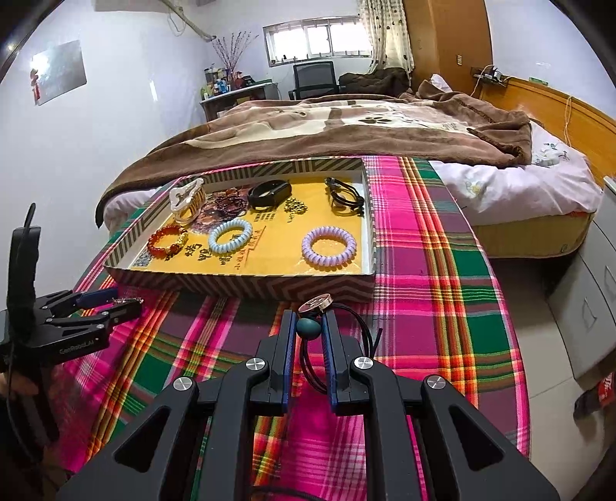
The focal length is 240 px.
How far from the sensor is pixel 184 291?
217mm

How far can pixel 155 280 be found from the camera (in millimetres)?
212

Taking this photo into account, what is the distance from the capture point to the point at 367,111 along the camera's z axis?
3.317 feet

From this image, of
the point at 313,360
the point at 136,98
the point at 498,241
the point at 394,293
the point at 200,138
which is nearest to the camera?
the point at 313,360

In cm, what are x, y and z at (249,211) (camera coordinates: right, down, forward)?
(-7.6, -6.3, 30.9)

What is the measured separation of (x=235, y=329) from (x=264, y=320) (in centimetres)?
2.6

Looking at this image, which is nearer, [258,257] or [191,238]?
[258,257]

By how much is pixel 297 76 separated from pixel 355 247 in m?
2.612

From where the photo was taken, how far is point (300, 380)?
14.6cm

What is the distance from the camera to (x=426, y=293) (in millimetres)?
181

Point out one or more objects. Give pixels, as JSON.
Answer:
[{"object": "round coppery pendant", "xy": [315, 303]}, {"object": "black cord necklace", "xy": [366, 335]}]

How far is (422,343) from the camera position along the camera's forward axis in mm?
150

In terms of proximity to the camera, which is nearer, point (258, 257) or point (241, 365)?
point (241, 365)

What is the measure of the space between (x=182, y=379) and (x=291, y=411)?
0.315 feet

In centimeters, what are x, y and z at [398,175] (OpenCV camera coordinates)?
(14.6, -13.1, 34.0)

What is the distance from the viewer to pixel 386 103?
129.2 centimetres

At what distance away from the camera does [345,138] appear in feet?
2.195

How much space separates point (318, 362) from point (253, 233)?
170 mm
